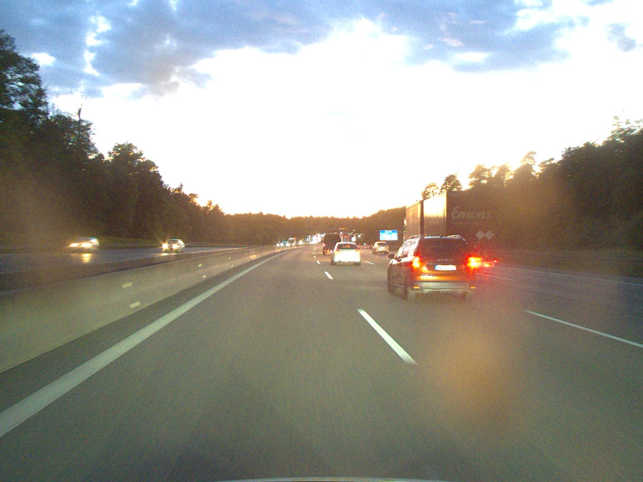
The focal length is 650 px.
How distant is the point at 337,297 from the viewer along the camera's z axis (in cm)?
1808

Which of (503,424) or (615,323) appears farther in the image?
(615,323)

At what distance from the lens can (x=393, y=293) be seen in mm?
19635

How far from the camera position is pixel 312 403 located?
616cm

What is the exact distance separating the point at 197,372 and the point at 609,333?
7.22 meters

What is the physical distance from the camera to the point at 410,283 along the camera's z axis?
54.7ft

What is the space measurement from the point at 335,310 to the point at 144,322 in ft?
14.5

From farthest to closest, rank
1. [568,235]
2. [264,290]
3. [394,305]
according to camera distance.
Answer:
1. [568,235]
2. [264,290]
3. [394,305]

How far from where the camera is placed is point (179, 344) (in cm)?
957

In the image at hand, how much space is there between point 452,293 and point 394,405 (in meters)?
9.08

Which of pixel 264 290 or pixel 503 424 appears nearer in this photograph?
pixel 503 424

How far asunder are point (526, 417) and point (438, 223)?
29.8 metres

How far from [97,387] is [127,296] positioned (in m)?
6.93

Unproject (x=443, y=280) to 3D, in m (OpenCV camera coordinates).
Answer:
(2.79, 0.87, 14.90)

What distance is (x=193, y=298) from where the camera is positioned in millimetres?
16950

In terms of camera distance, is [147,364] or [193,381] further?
[147,364]

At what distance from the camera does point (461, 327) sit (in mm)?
11897

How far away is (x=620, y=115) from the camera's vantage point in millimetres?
72504

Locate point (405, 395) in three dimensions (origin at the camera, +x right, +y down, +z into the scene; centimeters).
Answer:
(84, 148, 653)

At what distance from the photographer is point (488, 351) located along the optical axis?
924cm

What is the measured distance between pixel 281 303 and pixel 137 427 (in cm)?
1065

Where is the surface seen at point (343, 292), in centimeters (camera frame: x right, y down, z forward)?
(66, 148, 1974)

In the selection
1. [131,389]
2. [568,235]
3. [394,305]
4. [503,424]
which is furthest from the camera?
[568,235]
